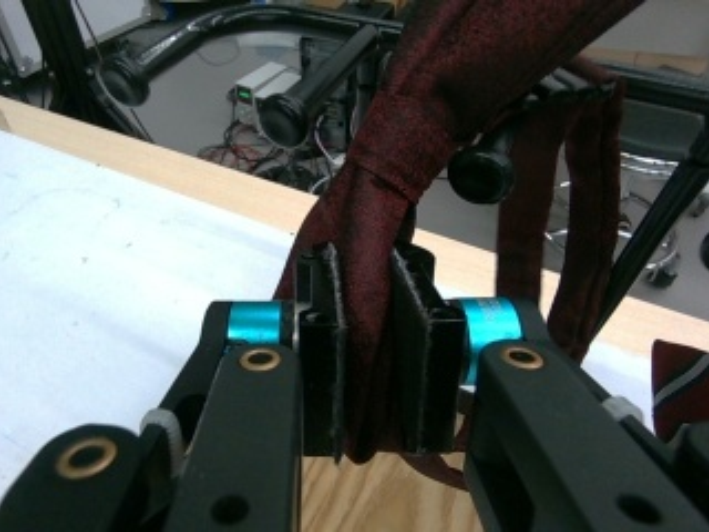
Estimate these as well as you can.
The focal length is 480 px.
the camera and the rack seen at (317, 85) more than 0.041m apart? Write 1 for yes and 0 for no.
1
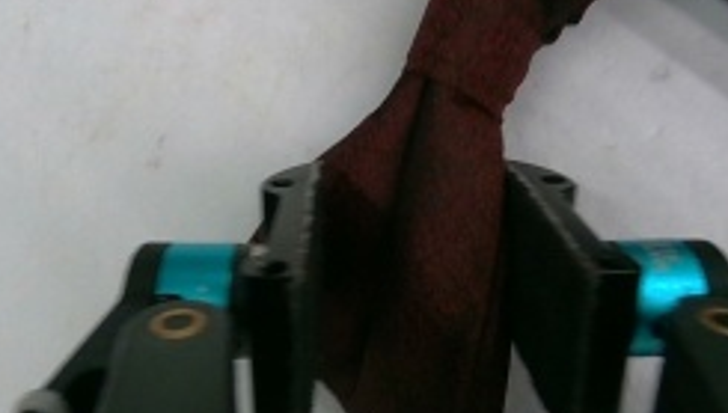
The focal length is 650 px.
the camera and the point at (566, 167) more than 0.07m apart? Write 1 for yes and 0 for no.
1
